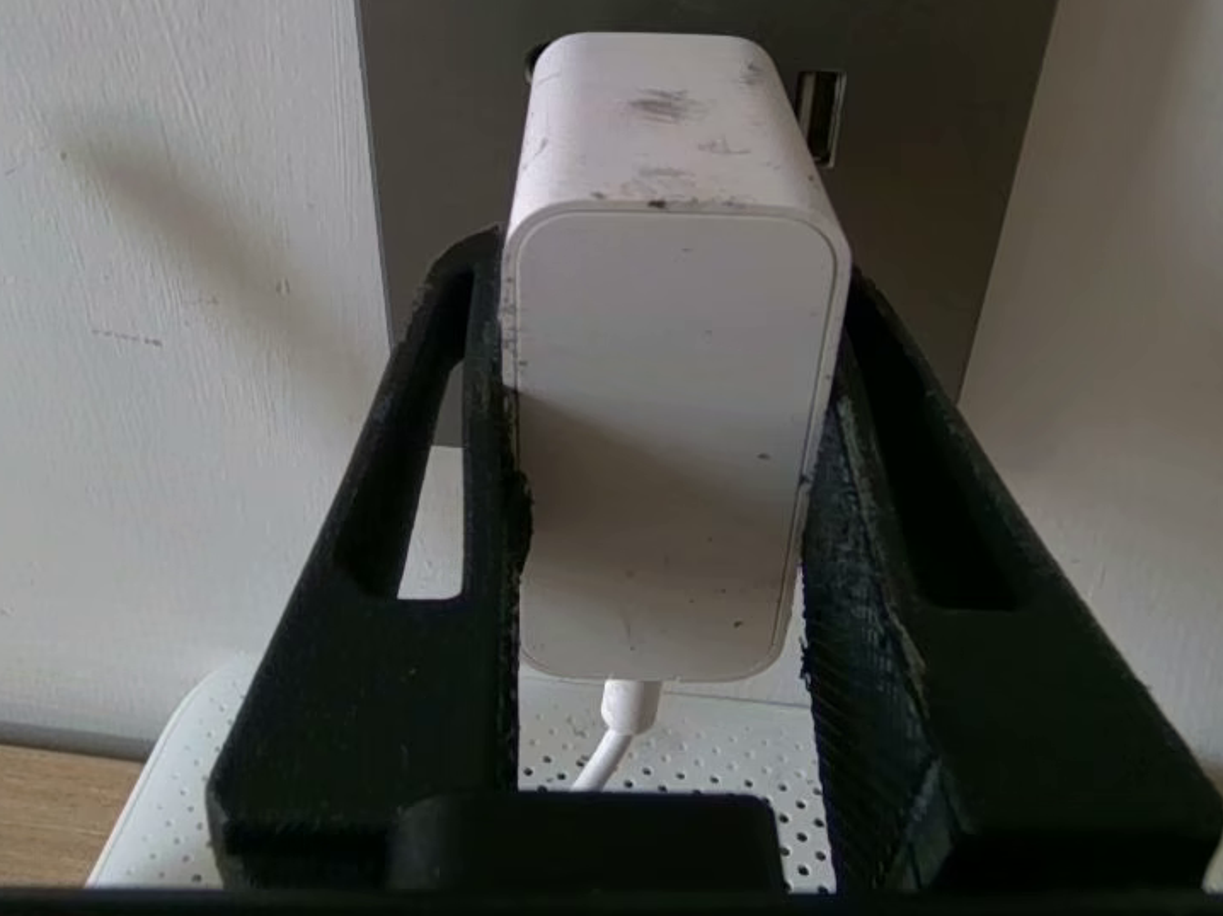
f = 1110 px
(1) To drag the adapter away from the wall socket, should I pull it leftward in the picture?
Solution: Yes.
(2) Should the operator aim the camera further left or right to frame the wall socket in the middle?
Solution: Right.
